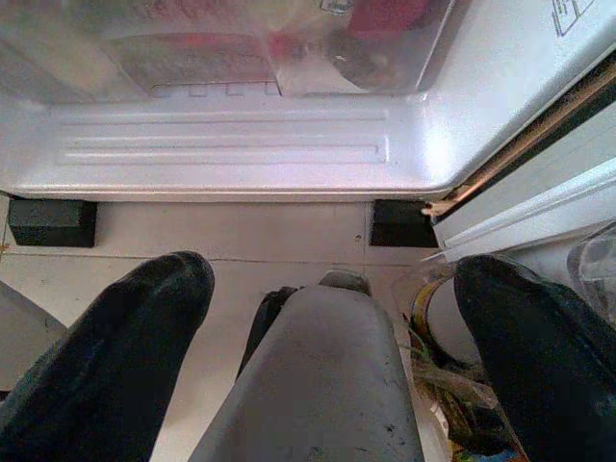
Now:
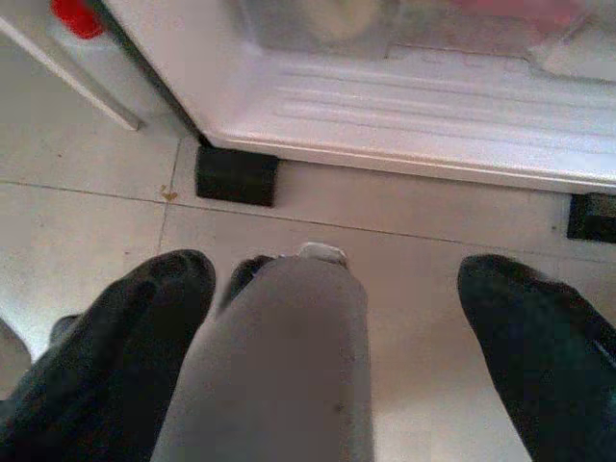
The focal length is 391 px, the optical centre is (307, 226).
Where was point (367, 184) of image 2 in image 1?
[178, 216]
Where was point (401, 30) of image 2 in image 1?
[148, 72]
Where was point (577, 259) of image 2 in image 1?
[385, 265]
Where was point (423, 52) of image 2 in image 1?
[187, 88]
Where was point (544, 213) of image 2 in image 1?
[348, 223]
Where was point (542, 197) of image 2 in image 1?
[345, 208]
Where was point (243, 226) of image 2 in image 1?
[68, 270]
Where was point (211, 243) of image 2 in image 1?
[39, 291]
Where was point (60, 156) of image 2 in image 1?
out of view
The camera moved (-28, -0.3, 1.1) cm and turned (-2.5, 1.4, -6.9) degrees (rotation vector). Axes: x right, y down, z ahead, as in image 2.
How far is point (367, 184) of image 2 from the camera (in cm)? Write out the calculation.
In image 1: (178, 216)
Lens distortion: small
Corrected for the turn = (178, 216) rotated by (2.5, -1.4, 6.9) degrees = (170, 183)
Shift in x = 170 - 367 = -197 px
Pixels from centre = 170 - 307 = -137 px
Depth = (focal length * move right - pixels from centre * move ahead) / shift = (391 * (-28) - (-137) * 1.1) / (-197) = (-10948 - (-150.7)) / (-197) = -10797.3 / (-197) = 54.8 cm
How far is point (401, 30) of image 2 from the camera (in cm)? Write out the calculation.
In image 1: (148, 72)
Lens distortion: small
Corrected for the turn = (148, 72) rotated by (2.5, -1.4, 6.9) degrees = (155, 31)
Shift in x = 155 - 401 = -246 px
Pixels from centre = 155 - 307 = -152 px
Depth = (focal length * move right - pixels from centre * move ahead) / shift = (391 * (-28) - (-152) * 1.1) / (-246) = (-10948 - (-167.2)) / (-246) = -10780.8 / (-246) = 43.8 cm
